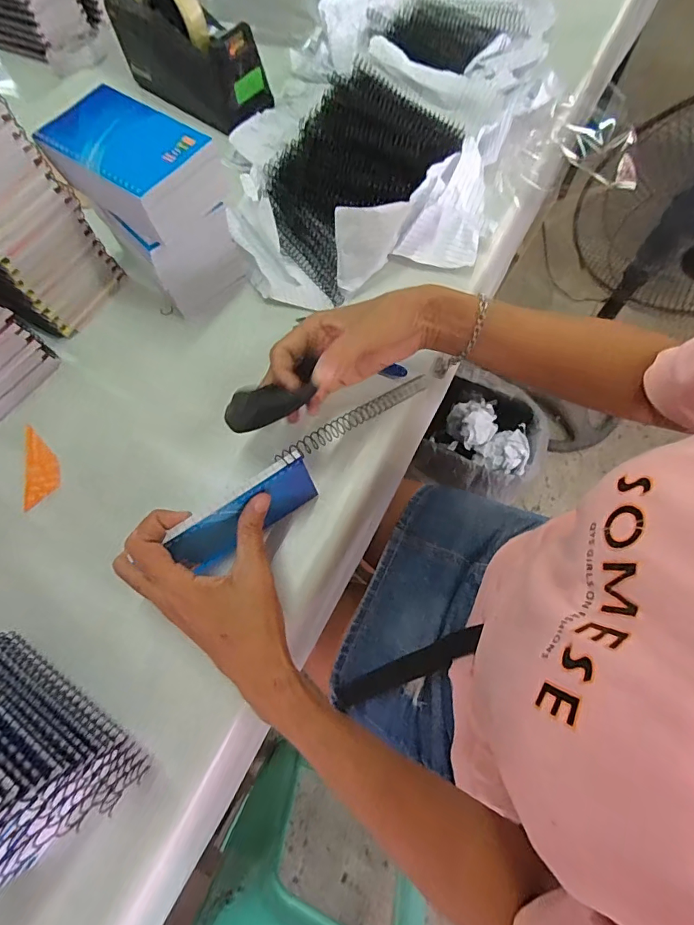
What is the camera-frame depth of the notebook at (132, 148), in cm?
36.0
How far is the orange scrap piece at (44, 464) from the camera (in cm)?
42.1
